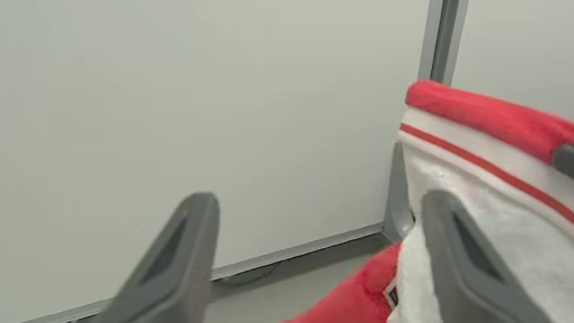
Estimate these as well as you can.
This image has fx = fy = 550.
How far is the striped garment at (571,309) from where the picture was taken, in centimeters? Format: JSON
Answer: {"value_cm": 17.9}
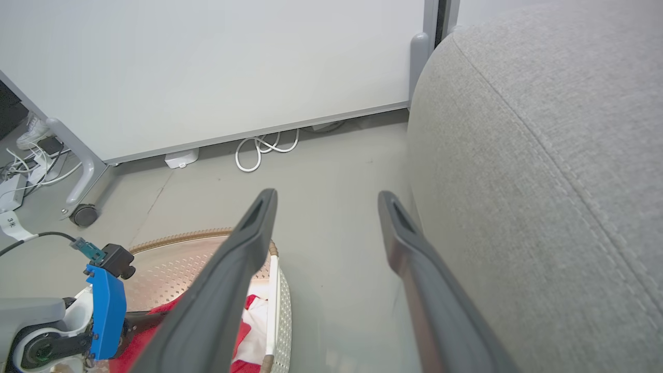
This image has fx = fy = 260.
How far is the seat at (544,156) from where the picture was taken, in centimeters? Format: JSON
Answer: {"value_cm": 15.1}
